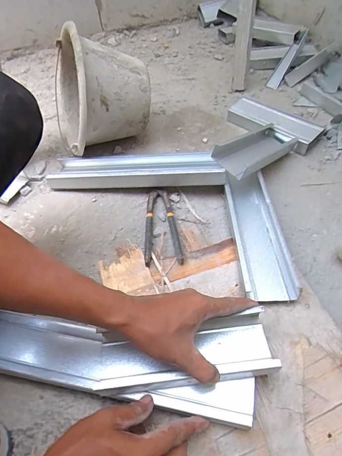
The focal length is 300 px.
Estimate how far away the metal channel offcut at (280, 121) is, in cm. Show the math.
Edges: (230, 106), (314, 141)
Real size: about 22.1 cm
Size in pixels = sqrt((314 - 230)^2 + (141 - 106)^2) = 91 px
Distance from the camera = focal length * real size / size in pixels = 300 * 22.1 / 91 = 72.9 cm
